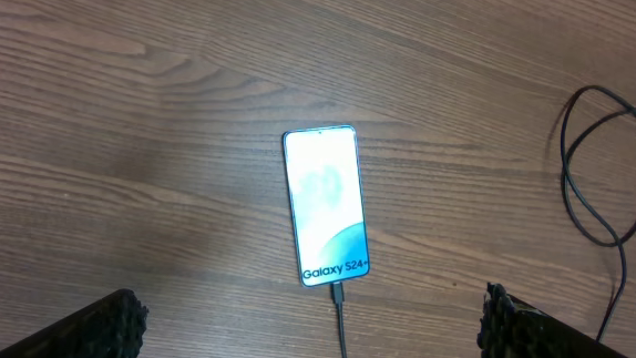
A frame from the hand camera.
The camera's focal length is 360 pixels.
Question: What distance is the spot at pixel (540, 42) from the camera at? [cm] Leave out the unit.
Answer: 44.8

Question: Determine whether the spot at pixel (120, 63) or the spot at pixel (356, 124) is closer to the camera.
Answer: spot at pixel (120, 63)

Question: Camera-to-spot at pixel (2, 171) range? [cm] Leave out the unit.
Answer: 29.4

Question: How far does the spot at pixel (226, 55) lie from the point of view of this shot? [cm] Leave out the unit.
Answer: 34.3

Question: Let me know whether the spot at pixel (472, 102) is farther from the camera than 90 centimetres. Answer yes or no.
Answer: No.

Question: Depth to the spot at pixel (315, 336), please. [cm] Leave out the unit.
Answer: 37.3

